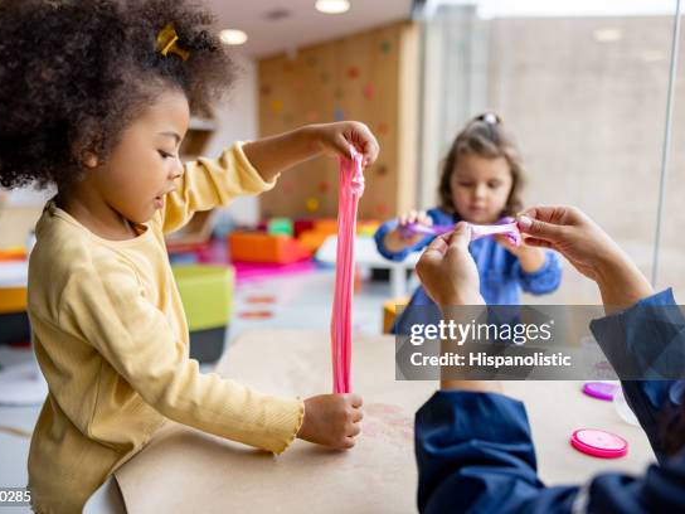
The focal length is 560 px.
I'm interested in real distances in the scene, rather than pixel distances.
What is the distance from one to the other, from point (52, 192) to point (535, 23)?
105 inches

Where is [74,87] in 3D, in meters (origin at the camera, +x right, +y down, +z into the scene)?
(-0.29, -0.19, 0.60)

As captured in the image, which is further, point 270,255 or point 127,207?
point 270,255

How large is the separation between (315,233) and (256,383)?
4.44 meters

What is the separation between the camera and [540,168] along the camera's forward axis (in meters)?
2.72

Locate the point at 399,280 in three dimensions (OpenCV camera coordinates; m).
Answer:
(0.28, 0.12, 2.78)

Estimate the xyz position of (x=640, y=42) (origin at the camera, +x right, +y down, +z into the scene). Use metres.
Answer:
(1.01, -0.73, 1.92)

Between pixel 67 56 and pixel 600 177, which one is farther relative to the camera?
pixel 600 177

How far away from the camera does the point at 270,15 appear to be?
15.7 feet

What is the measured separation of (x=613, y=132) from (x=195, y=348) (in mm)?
1897

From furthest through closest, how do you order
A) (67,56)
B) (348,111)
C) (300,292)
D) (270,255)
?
(348,111)
(270,255)
(300,292)
(67,56)

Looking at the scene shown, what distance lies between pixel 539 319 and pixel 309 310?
2355mm

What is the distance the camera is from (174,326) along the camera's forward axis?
0.76m

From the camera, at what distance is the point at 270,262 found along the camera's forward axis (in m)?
4.83

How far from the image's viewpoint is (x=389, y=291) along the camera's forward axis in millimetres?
3912

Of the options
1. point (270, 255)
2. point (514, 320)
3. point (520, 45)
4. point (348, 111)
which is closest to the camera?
point (514, 320)

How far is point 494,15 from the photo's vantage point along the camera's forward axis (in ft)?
10.7

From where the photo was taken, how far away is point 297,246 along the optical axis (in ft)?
16.2

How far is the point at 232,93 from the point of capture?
2.79 ft

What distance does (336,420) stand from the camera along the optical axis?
666 mm

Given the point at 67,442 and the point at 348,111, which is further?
the point at 348,111

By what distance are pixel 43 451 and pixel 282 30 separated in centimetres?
529

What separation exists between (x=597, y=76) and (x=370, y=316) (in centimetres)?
168
